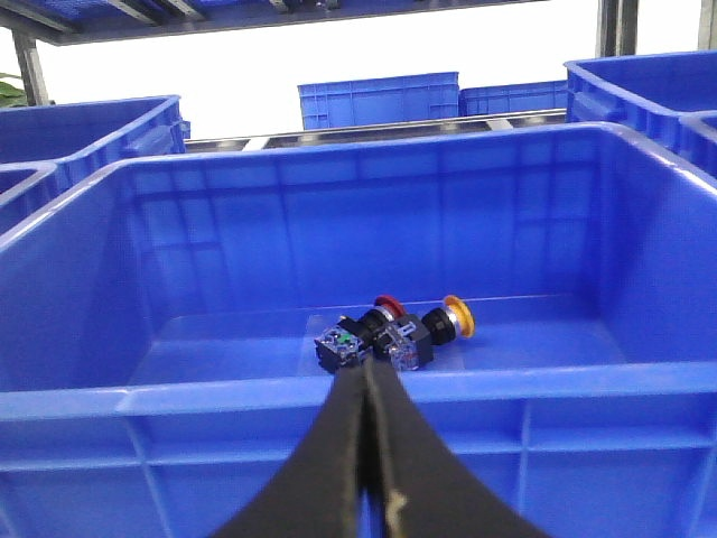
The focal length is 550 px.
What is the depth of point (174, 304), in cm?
53.5
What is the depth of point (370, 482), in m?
0.096
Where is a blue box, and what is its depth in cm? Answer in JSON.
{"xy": [536, 95], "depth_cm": 179.0}
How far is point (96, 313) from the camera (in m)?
0.420
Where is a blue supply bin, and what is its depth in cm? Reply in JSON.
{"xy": [415, 98], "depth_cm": 148.1}
